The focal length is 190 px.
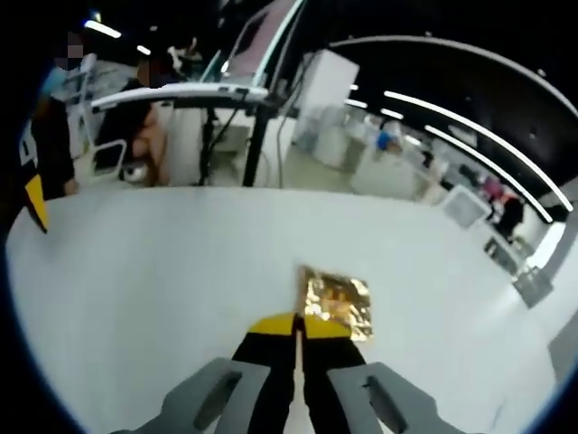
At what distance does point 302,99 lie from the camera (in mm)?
3033

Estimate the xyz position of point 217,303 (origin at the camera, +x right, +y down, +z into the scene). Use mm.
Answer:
(-55, 52, 112)

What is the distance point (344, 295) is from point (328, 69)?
398.3 centimetres

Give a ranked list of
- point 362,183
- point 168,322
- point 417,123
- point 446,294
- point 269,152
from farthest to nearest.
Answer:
1. point 417,123
2. point 362,183
3. point 269,152
4. point 446,294
5. point 168,322

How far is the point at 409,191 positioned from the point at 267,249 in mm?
2173

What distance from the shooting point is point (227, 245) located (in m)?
0.158

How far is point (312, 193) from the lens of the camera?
0.307 metres

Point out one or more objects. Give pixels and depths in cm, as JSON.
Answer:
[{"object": "crinkled gold foil sachet", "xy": [336, 302], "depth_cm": 13.6}]

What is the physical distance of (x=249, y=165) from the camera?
45.7cm

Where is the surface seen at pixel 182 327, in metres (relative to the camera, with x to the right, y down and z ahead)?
(-0.071, 0.062, 0.088)

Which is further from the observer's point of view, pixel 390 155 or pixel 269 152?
pixel 390 155

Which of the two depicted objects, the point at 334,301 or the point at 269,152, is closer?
the point at 334,301

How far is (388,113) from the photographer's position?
334.4 centimetres

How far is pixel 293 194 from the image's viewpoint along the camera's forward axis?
280mm

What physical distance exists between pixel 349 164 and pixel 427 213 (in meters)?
2.606

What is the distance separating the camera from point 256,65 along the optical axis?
19.7 centimetres

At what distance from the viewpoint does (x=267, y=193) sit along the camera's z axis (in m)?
0.258

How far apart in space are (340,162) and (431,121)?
233.5 centimetres
